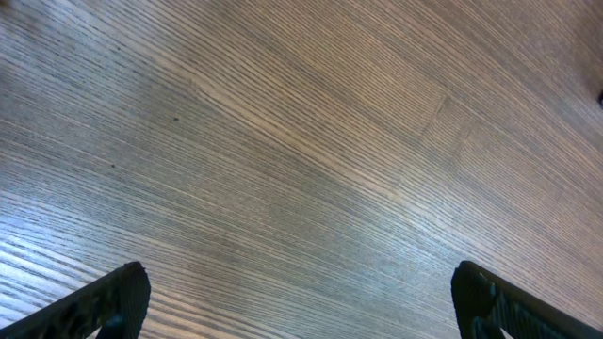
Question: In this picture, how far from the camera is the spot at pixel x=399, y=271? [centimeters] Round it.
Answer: 25 cm

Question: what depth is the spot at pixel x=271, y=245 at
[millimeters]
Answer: 218 mm

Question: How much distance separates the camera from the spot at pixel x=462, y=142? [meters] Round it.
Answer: 0.25 m

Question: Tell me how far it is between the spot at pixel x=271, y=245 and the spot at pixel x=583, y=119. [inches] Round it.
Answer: 12 in

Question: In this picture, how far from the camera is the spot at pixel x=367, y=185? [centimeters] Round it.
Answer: 23 cm

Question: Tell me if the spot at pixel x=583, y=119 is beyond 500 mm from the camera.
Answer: Nope

